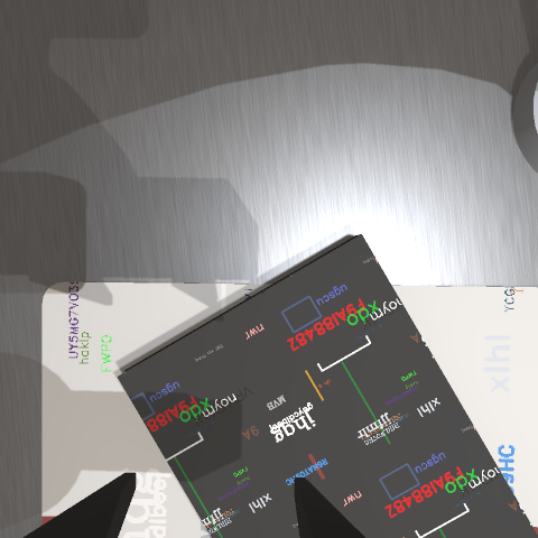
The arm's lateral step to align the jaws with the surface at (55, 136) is 0.11m to the left.
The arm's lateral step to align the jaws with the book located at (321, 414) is 0.05m to the right.
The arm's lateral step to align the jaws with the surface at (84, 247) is 0.09m to the left.
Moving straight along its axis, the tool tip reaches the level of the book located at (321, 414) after 0.11m.
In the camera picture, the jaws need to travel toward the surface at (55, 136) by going up.
